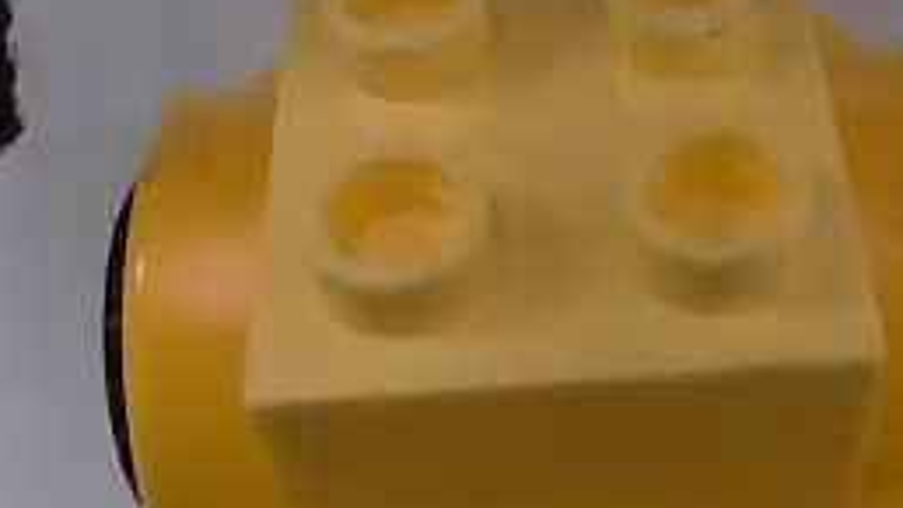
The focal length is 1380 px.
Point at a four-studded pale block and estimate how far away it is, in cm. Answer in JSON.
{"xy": [565, 236], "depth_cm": 7.7}
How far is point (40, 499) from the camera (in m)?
0.108
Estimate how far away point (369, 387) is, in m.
0.071
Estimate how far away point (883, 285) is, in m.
0.087
